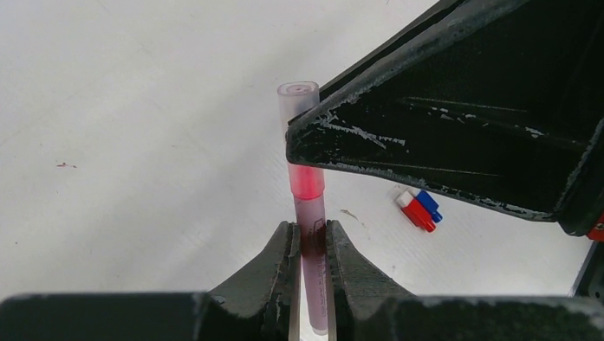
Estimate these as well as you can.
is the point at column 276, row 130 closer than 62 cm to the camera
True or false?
True.
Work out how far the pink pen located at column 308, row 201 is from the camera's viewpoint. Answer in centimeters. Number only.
13.9
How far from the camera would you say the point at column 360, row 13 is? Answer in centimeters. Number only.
38.1
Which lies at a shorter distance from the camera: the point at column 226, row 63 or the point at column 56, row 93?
point at column 56, row 93
